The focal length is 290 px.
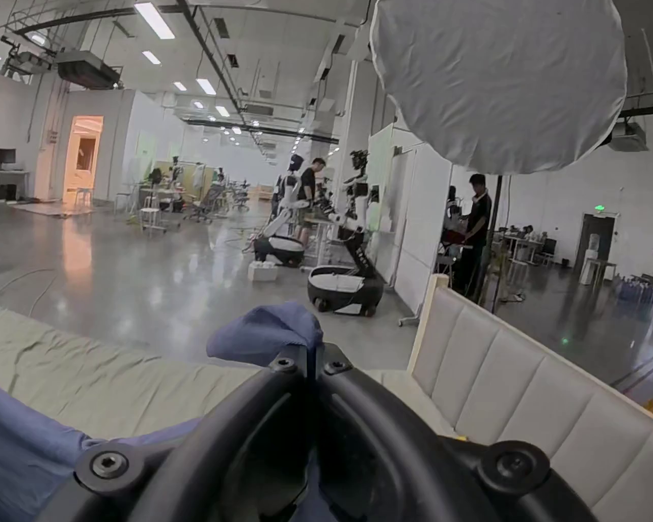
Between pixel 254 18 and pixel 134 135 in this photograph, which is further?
pixel 134 135

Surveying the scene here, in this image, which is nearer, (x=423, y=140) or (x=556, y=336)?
(x=423, y=140)

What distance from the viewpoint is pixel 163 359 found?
862 mm

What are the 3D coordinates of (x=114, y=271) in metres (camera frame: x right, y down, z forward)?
(-2.349, 0.190, 2.672)

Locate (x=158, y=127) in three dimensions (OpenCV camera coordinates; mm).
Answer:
(-4446, -3419, 6201)

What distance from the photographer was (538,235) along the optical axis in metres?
7.210

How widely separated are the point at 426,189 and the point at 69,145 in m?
7.911

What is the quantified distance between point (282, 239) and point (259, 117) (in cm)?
437.1

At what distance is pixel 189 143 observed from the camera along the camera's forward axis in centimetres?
633.7

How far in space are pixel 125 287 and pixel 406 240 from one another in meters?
3.057

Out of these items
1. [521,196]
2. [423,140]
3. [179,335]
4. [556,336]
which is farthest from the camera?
[521,196]

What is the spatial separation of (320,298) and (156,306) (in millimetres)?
1482

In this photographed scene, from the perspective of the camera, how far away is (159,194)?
5.493 m

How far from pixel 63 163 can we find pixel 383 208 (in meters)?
7.483

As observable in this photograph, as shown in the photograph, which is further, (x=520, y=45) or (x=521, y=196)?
(x=521, y=196)

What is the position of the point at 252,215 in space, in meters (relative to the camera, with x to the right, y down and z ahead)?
(-1.751, -1.046, 6.615)

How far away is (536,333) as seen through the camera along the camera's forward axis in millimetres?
2903

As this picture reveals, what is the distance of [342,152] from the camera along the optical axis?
5.675 m

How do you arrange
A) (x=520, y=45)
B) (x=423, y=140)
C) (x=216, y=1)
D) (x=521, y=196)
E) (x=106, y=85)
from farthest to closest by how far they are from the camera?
(x=521, y=196) → (x=106, y=85) → (x=216, y=1) → (x=423, y=140) → (x=520, y=45)

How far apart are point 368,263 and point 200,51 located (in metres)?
6.526

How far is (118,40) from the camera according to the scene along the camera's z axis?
166.57 inches

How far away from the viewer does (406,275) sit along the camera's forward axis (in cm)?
318.8

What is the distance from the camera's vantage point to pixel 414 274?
2.964m
